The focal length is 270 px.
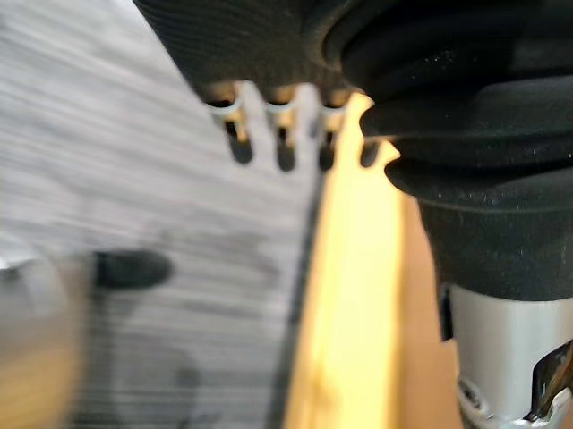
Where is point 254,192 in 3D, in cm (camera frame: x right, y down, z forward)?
(-8.7, -6.3, 57.9)

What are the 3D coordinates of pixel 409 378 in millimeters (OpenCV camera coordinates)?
(177, 243, 421)

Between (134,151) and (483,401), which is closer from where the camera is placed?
(483,401)

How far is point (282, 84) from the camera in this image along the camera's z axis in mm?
93

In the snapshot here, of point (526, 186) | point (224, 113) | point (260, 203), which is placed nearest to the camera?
point (526, 186)

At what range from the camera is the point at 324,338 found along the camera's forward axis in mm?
406

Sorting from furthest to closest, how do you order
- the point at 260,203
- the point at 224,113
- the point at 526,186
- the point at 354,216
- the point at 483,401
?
the point at 260,203, the point at 354,216, the point at 224,113, the point at 483,401, the point at 526,186

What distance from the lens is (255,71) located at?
0.282 ft

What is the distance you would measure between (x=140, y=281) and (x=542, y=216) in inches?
21.10

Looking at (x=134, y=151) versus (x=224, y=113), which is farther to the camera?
(x=134, y=151)

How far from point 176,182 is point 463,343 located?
1.748ft

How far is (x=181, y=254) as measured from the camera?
19.88 inches

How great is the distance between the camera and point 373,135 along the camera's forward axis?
7.0cm

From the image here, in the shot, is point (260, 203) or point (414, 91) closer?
point (414, 91)

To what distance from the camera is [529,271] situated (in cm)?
6.0

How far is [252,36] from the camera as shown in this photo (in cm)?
6.9

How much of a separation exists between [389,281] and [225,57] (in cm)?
43.3

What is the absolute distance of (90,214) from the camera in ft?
1.511

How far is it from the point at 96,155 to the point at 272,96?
51.1 centimetres

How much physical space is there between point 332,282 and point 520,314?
0.371 metres

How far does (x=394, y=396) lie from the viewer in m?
0.404

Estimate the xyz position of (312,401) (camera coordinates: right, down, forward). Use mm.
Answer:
(24, 259, 390)
